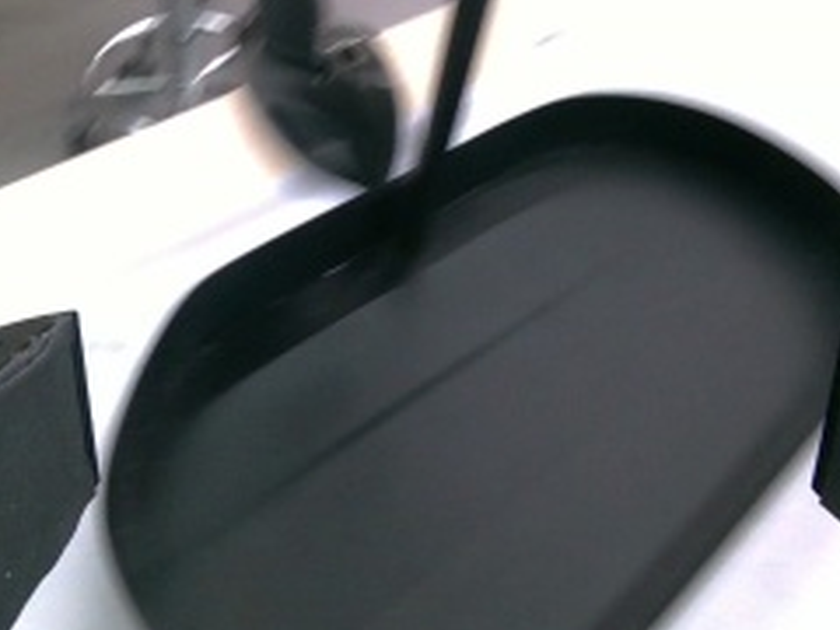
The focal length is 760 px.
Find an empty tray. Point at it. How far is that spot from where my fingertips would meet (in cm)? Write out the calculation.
Where the fingertips would meet: at (443, 355), depth ≈ 11.4 cm
Empty tray: at (512, 425), depth ≈ 24.5 cm
Forward = object depth − fingertip depth = 24.5 − 11.4 = 13.1 cm
Right of the fingertips ≈ 3.4 cm
Down from the fingertips ≈ 3.1 cm
Total distance = √(forward² + right² + down²) = √(13.1² + 3.4² + 3.1²) = 13.9 cm
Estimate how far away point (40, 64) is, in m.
1.442
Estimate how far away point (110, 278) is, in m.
0.278
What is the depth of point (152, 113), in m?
1.280
